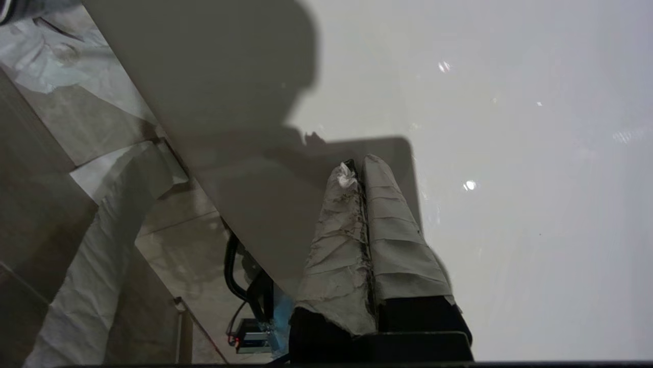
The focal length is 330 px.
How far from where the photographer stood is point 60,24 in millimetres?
545

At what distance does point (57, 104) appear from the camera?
60.9cm

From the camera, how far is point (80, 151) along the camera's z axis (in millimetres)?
648

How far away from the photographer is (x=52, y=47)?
0.558 m

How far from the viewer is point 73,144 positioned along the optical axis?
2.103ft

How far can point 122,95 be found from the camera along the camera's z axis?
62.8 cm
